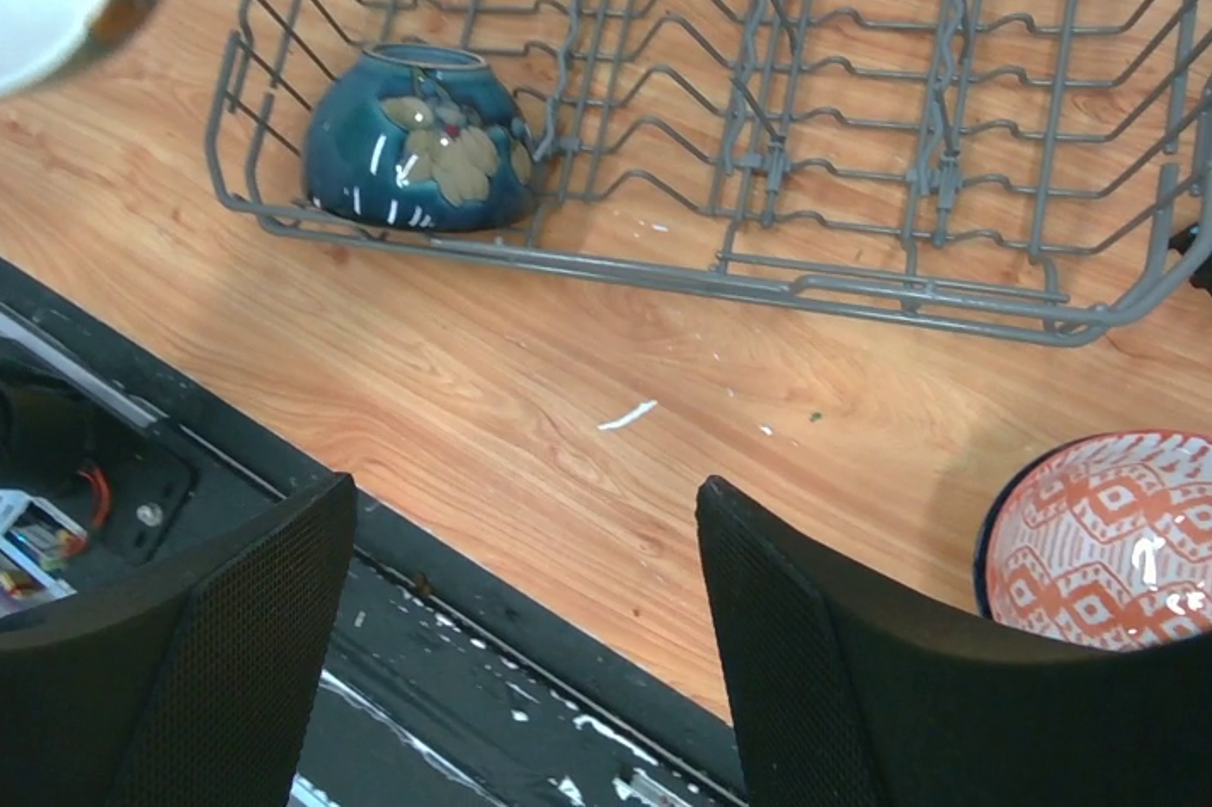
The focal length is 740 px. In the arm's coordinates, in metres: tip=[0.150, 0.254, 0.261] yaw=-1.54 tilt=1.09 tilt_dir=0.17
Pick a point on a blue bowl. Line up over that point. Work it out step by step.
Blue bowl: at (423, 133)
Where the gripper would land: (668, 525)
Gap right in the image ≈ -0.089 m
Gap up in the image ≈ 0.169 m
Image right, in the arm's axes = (cos(yaw), sin(yaw)) = (cos(-1.54), sin(-1.54)) = (0.031, -1.000)
Image up, in the arm's axes = (-sin(yaw), cos(yaw)) = (1.000, 0.031)
Move = gap right * image right + gap up * image up = -0.089 * (0.031, -1.000) + 0.169 * (1.000, 0.031) = (0.166, 0.094) m
Goal = tip + move = (0.150, 0.254) + (0.166, 0.094) = (0.316, 0.348) m
Length of the move = sqrt(0.166^2 + 0.094^2) = 0.191 m
Lined up before the move (within 0.02 m)? 0.191 >= 0.02, so no
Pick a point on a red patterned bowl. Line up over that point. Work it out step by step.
Red patterned bowl: at (1139, 542)
Where the gripper would land: (668, 525)
Gap right in the image ≈ 0.201 m
Gap up in the image ≈ -0.010 m
Image right, in the arm's axes = (cos(yaw), sin(yaw)) = (cos(-1.54), sin(-1.54)) = (0.031, -1.000)
Image up, in the arm's axes = (-sin(yaw), cos(yaw)) = (1.000, 0.031)
Move = gap right * image right + gap up * image up = 0.201 * (0.031, -1.000) + (-0.010) * (1.000, 0.031) = (-0.004, -0.201) m
Goal = tip + move = (0.150, 0.254) + (-0.004, -0.201) = (0.146, 0.053) m
Length of the move = sqrt((-0.004)^2 + (-0.201)^2) = 0.201 m
Lined up before the move (within 0.02 m)? 0.201 >= 0.02, so no
